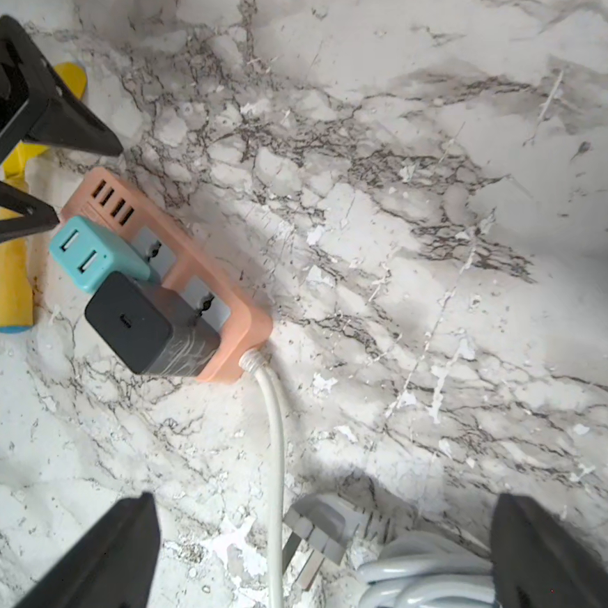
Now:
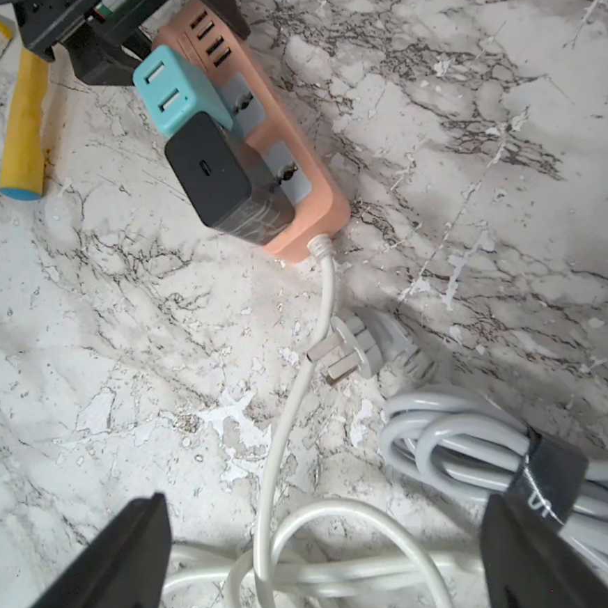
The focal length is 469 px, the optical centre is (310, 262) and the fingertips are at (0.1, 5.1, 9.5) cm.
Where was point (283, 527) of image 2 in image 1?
out of view
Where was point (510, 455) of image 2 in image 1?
[482, 606]
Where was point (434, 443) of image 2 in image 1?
out of view
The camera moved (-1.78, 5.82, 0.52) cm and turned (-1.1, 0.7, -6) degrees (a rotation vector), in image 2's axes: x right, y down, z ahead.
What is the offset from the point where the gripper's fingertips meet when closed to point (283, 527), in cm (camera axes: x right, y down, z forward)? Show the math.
Match in image 1: out of view, so can't triangulate
Estimated depth ~ 23.1 cm
Right of the camera ~ -1.4 cm
Down from the camera ~ 12.2 cm
Offset = (right, down, depth) - fingertips = (-1.4, 12.2, 23.1) - (0.1, 5.1, 9.5) = (-1.5, 7.1, 13.6) cm
Is that point where the fingertips would close? no
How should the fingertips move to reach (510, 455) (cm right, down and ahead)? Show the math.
Match in image 1: (482, 606)
Lens distortion: small
Corrected for the turn = (482, 606) rotated by (1.1, -0.7, 6) degrees = (437, 606)
Disparity in y = 606 - 455 = 151 px
Pixels from centre = 606 - 262 = 344 px
Depth = (focal length * move down - pixels from centre * move ahead) / disparity = (469 * 5.82 - 344 * 0.52) / 151 = (2729.58 - 178.88) / 151 = 2550.7 / 151 = 16.9 cm
Right of the camera ~ 7.2 cm
Down from the camera ~ 6.5 cm
Offset = (right, down, depth) - fingertips = (7.2, 6.5, 16.9) - (0.1, 5.1, 9.5) = (7.1, 1.4, 7.4) cm
Is that point where the fingertips would close? no
